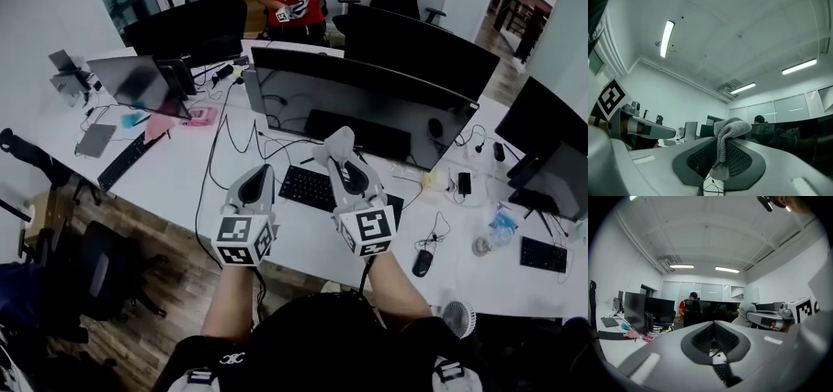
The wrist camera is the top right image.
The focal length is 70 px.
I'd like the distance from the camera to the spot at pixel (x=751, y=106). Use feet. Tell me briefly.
Roughly 9.0 ft.
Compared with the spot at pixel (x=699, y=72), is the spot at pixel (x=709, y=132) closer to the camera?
yes
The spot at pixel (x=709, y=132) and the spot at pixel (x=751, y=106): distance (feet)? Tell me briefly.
approx 8.0 ft
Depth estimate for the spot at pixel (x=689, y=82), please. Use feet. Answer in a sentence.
The spot at pixel (x=689, y=82) sits about 9.9 ft away.
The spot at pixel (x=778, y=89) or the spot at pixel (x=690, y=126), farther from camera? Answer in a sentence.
It would be the spot at pixel (x=778, y=89).
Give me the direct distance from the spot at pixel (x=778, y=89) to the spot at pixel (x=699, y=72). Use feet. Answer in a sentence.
The distance is about 11.5 ft.
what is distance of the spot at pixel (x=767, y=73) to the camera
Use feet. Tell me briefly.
Depth: 8.2 ft.
